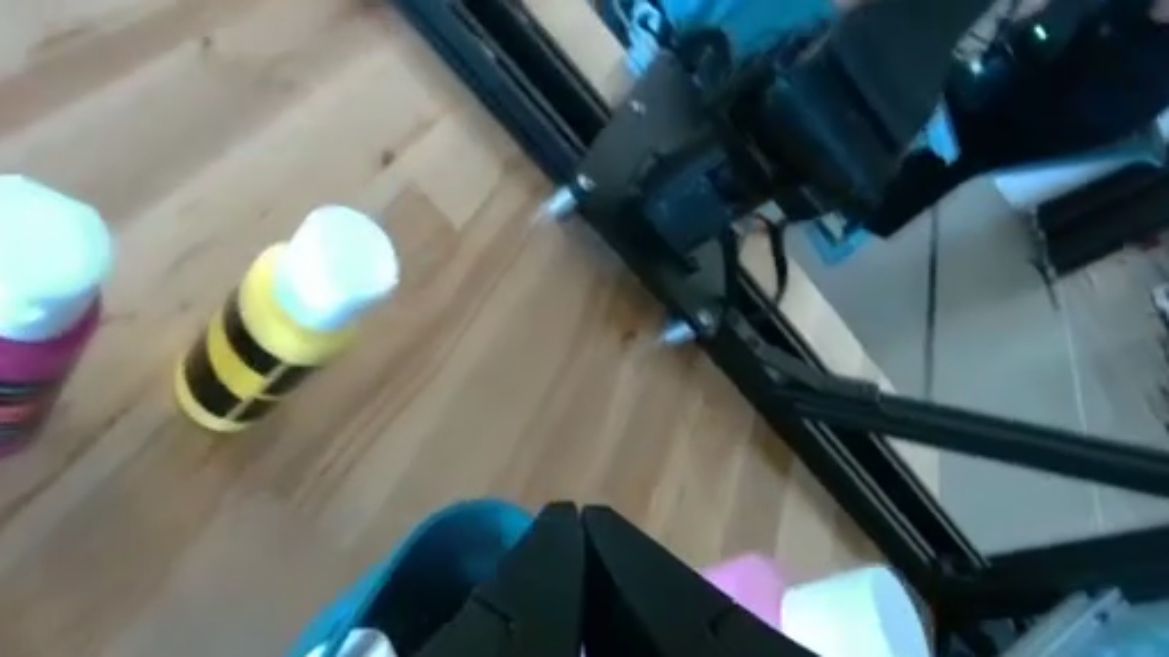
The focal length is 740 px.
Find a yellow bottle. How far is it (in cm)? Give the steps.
Pixel: (321, 275)
Edges: (241, 284), (328, 359)
Apparent size = sqrt((328 - 241)^2 + (359 - 284)^2) = 115 px
Physical size: about 3.1 cm
Distance from the camera = focal length * physical size / apparent size = 740 * 3.1 / 115 = 19.9 cm
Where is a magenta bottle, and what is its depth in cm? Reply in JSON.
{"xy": [14, 273], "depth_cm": 14.1}
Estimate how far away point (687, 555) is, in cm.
39.3
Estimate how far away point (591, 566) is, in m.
0.086
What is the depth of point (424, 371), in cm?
32.3
